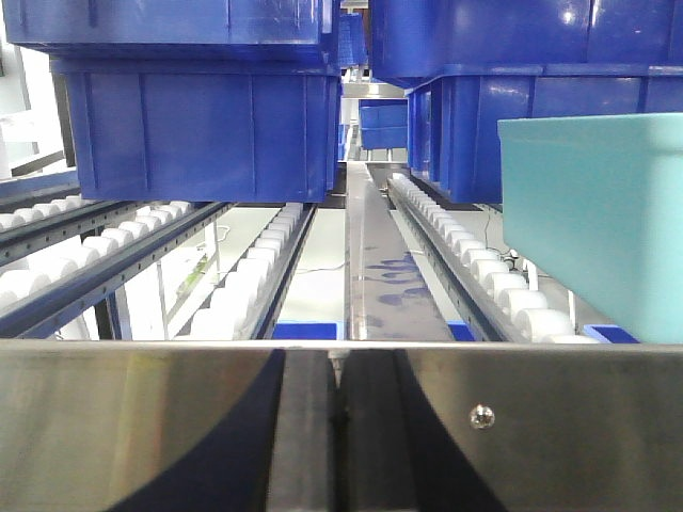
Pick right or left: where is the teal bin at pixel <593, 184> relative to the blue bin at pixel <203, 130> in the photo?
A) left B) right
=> B)
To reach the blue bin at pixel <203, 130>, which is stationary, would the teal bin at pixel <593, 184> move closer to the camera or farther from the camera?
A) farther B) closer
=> A)
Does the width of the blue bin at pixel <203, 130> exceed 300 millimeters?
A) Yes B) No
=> B)
